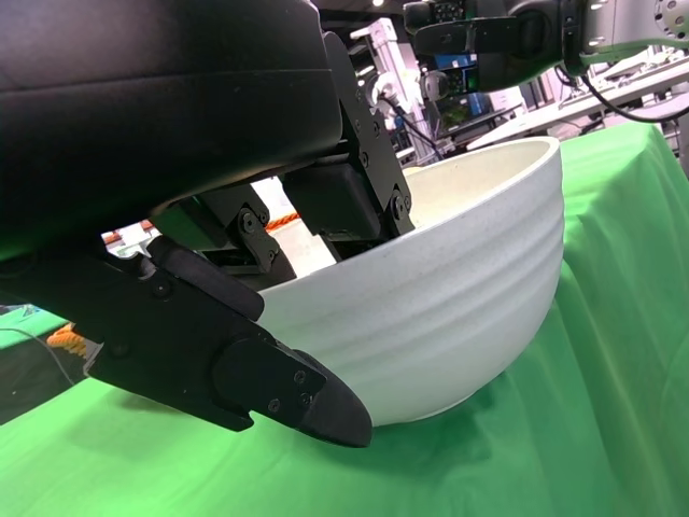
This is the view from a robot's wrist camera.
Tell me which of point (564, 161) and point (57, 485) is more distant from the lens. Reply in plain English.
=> It would be point (564, 161).
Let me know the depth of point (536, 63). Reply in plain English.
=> Maybe 387 mm.
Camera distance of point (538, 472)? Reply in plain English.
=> Somewhere near 180 mm.
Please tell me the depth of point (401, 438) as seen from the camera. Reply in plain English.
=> Looks like 193 mm.
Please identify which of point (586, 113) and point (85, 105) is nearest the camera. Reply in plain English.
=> Point (85, 105) is nearer the lens.
